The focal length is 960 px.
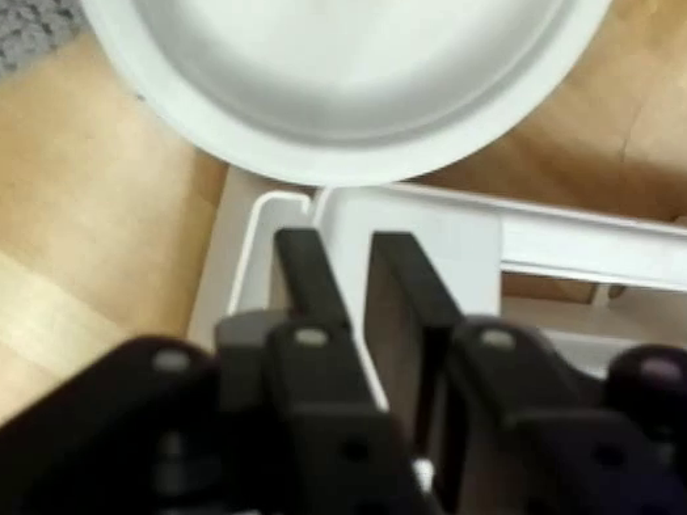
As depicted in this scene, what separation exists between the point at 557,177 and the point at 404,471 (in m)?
0.270

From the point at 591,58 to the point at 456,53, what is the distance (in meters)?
0.079

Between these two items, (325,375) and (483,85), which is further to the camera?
(483,85)

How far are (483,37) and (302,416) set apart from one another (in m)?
0.196

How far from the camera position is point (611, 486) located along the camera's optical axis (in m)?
0.099

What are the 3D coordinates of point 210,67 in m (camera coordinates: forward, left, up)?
(0.247, 0.035, 0.050)

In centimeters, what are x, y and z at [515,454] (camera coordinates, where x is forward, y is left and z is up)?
(11.0, -1.8, -2.1)

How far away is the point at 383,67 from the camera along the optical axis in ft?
0.892

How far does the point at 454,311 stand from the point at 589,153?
0.227 m

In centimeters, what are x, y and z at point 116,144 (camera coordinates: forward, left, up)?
(29.1, 7.0, 3.5)

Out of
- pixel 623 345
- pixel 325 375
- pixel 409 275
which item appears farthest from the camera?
pixel 623 345

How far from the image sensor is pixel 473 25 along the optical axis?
0.910 ft

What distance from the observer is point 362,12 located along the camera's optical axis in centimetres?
26.6

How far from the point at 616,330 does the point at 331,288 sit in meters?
0.215

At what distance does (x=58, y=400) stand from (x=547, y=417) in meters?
0.054

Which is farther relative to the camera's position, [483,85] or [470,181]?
[470,181]

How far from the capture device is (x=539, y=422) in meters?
0.108

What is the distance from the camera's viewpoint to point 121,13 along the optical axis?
22.9 cm

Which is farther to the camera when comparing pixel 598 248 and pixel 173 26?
pixel 598 248

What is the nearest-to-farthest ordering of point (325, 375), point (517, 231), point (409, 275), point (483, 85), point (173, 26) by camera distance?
point (325, 375), point (409, 275), point (173, 26), point (483, 85), point (517, 231)

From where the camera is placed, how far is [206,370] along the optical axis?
0.385 feet

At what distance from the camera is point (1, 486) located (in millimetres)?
93

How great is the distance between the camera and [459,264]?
29.0cm
